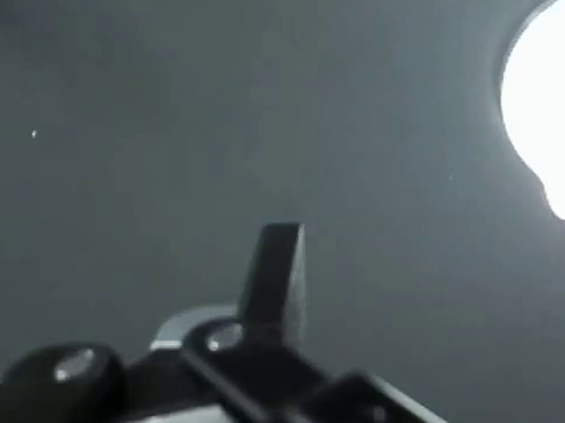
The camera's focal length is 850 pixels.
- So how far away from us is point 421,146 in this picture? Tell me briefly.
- About 58 cm.
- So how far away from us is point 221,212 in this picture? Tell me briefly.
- About 62 cm.
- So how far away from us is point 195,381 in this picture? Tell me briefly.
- About 11 cm.
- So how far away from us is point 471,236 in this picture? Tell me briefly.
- About 61 cm.
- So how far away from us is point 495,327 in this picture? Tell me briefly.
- About 64 cm.
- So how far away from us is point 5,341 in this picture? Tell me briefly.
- About 68 cm.
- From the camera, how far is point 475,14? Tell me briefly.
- Maybe 53 cm.
